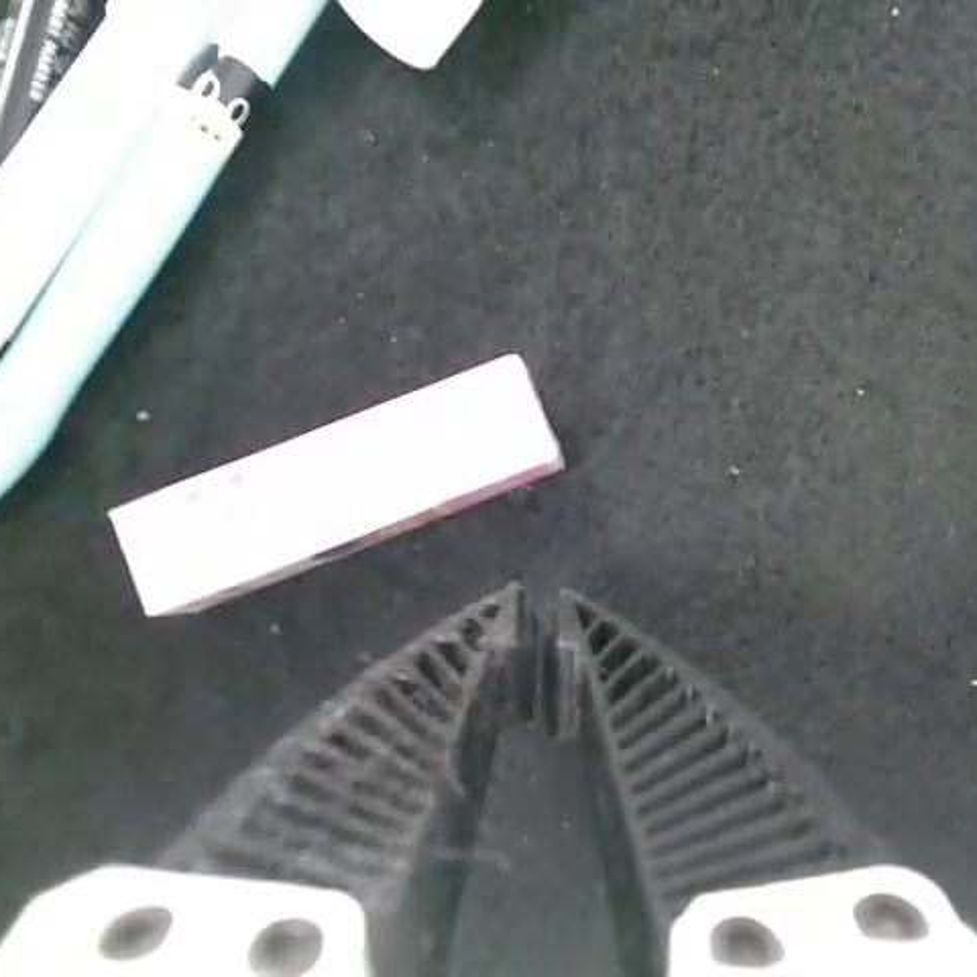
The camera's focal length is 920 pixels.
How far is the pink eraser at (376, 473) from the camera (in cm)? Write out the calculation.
Physical size ≈ 7.5 cm
Edge pixels: (129, 569), (541, 410)
Size in pixels = sqrt((541 - 129)^2 + (569 - 410)^2) = 442 px
Depth = focal length * physical size / size in pixels = 920 * 7.5 / 442 = 15.6 cm
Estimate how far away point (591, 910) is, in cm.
16.7
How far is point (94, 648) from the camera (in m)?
0.17
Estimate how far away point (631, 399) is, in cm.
17.2
